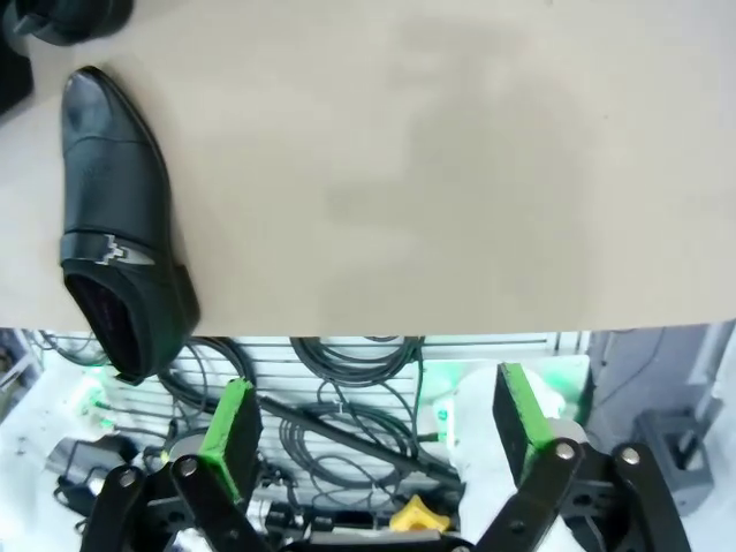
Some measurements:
- Where along the depth axis is the spot at pixel 336,52, counting from the camera?
[1] 502 mm [2] 130 mm [3] 66 mm [4] 255 mm
- [4] 255 mm
- Depth to the spot at pixel 670,51, please.
[1] 96 mm [2] 209 mm
- [2] 209 mm
- How far back from the lens is the spot at pixel 336,74?
[1] 263 mm [2] 145 mm
- [1] 263 mm
- Is the separation between the spot at pixel 691,261 and the camera under 200 mm?
[1] Yes [2] No
- [2] No
